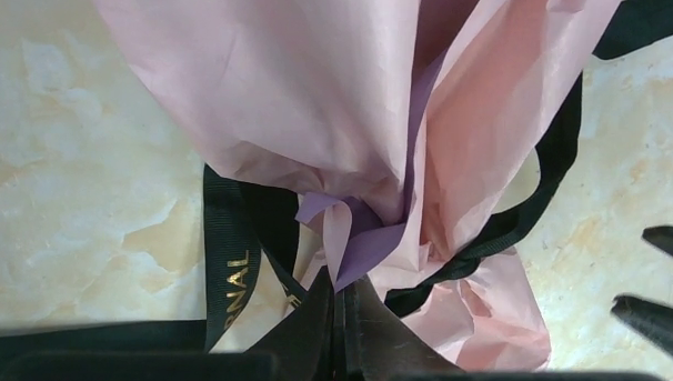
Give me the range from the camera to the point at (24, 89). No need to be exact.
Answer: 17 cm from the camera.
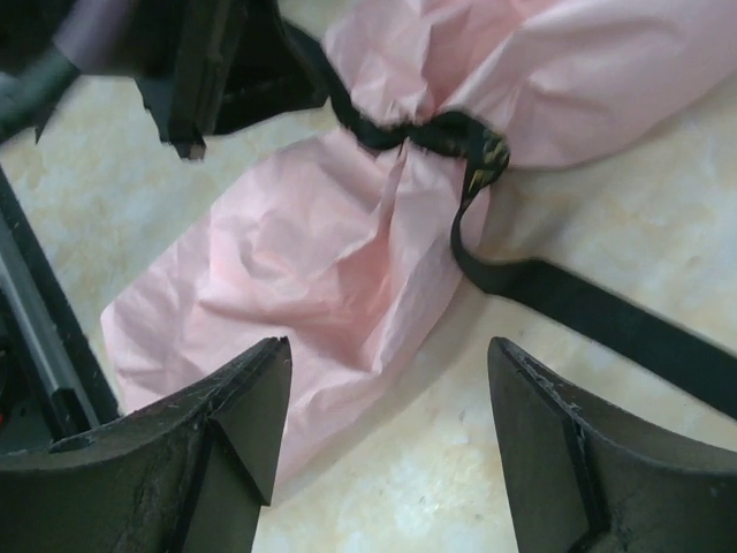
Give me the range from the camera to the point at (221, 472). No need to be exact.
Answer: 9 cm from the camera.
